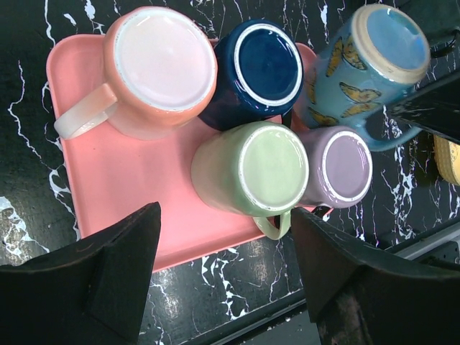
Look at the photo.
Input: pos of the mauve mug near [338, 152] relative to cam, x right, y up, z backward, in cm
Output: (10.3, 2.2, -27.0)
